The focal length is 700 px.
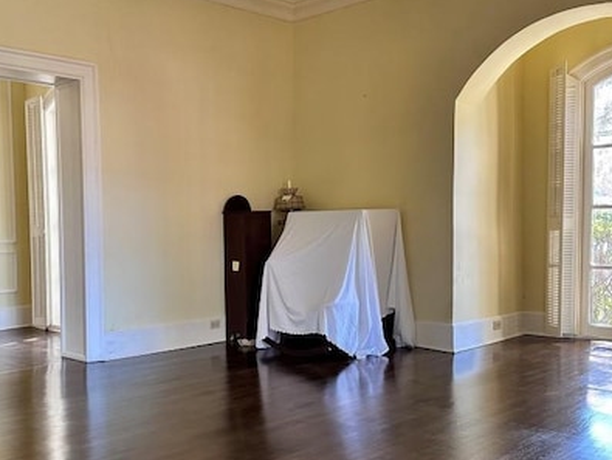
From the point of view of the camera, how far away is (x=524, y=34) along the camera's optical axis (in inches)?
213

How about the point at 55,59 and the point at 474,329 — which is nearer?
the point at 55,59

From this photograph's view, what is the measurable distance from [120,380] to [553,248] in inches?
160

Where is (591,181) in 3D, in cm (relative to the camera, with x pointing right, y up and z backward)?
(252, 42, -648)

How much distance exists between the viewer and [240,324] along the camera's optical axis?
19.6 feet

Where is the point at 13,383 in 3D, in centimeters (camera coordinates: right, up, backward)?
(-198, -104, -454)

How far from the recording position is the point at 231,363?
5.24 metres

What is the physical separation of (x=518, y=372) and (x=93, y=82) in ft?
12.3

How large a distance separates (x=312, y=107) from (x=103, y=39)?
2.14m

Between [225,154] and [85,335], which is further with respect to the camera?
[225,154]

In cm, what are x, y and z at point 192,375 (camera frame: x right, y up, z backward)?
(-79, -102, -481)

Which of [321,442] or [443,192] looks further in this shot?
[443,192]

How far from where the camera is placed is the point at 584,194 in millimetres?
6501

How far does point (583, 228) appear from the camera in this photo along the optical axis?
6.51 meters

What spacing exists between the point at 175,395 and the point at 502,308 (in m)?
3.38

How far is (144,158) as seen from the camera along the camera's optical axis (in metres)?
5.62

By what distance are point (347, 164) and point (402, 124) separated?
2.14 ft

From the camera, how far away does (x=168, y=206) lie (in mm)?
5788

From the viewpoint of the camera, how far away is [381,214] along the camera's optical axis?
5.90 metres

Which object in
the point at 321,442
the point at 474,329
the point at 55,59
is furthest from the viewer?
the point at 474,329

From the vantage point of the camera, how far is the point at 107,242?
536 cm

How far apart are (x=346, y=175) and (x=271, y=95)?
1067 millimetres

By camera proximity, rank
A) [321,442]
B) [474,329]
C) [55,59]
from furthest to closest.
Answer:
[474,329] > [55,59] > [321,442]
